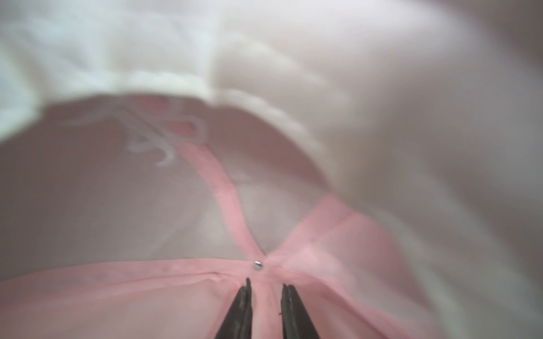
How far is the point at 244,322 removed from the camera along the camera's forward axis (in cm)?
6.5

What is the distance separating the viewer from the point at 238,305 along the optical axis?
0.073 metres

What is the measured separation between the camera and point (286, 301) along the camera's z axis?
76 millimetres

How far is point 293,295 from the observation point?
3.13 inches

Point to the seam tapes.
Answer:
(226, 188)

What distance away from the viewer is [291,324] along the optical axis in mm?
64

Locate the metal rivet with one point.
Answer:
(257, 265)
